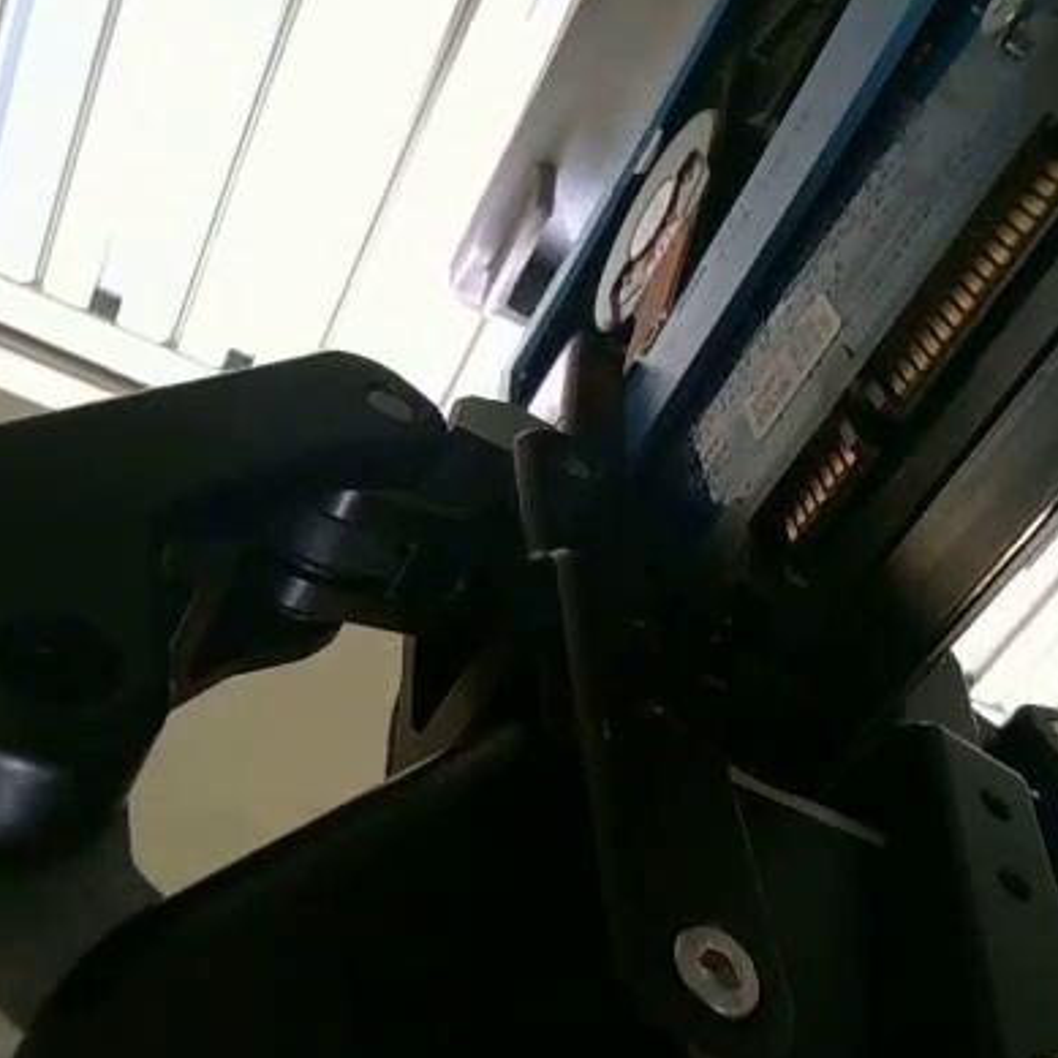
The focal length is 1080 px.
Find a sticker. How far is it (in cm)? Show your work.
Location: (817, 325)
Edge pixels: (749, 426), (830, 304)
Size in the image = √((830 − 749)² + (426 − 304)²) = 146 px
Actual size ≈ 1.6 cm
Depth = focal length × actual size ÷ size in the image = 1080 × 1.6 ÷ 146 = 11.8 cm
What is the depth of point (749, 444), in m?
0.118
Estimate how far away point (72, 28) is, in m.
0.274
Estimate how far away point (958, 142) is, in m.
0.101
